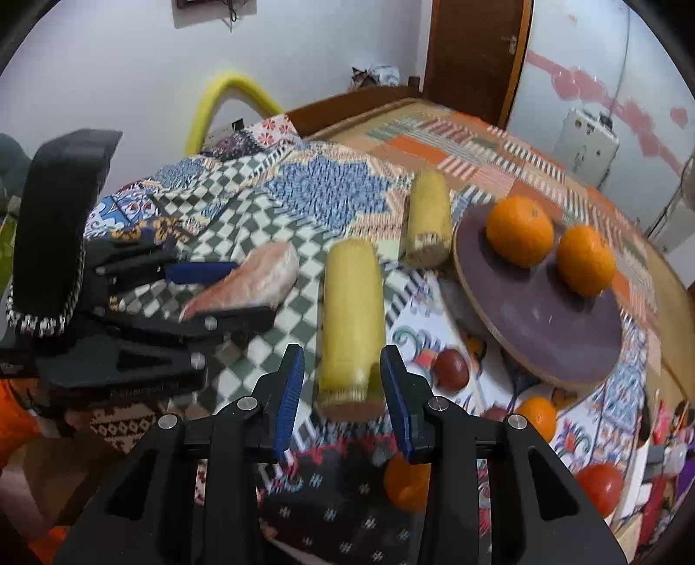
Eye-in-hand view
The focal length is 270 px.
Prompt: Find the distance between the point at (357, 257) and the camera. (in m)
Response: I'd estimate 0.169 m.

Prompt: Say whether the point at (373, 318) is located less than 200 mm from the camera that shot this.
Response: yes

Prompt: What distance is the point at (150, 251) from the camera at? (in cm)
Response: The point at (150, 251) sits about 15.8 cm away.

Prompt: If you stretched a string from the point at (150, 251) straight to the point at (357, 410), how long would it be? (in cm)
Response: Best guess: 17.4 cm.

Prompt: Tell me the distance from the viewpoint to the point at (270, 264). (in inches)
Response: Roughly 7.0 in.

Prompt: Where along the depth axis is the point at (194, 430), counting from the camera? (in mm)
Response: 65 mm.

